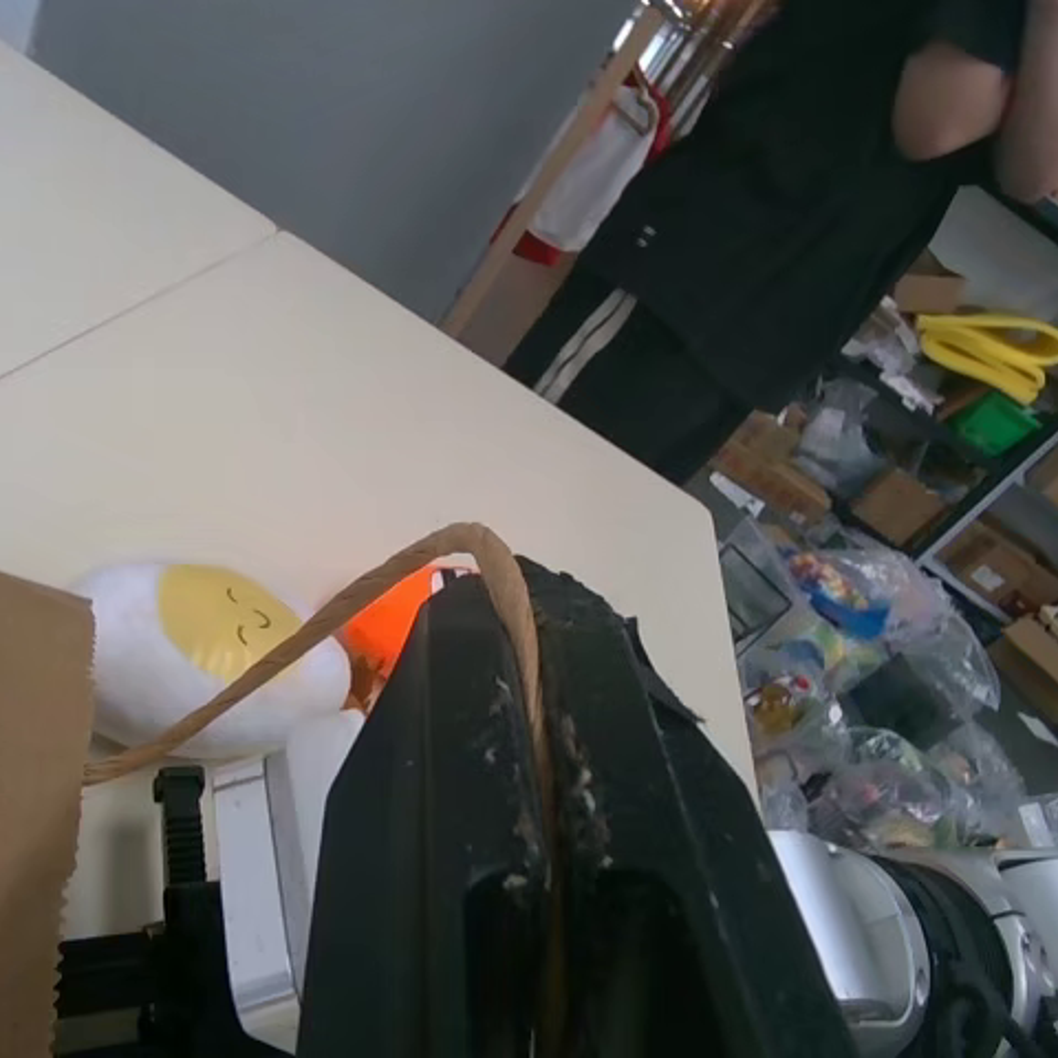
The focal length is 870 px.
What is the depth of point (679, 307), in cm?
92.7
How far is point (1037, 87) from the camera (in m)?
0.81
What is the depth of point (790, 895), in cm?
6.1
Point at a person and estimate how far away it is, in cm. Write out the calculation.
Pixel: (787, 199)
Opposite edges: (725, 67), (895, 281)
Apparent span = √((895 - 725)² + (281 - 67)²) = 273 px
True span ≈ 29.2 cm
Distance = focal length · true span / apparent span = 870 · 29.2 / 273 = 93.1 cm
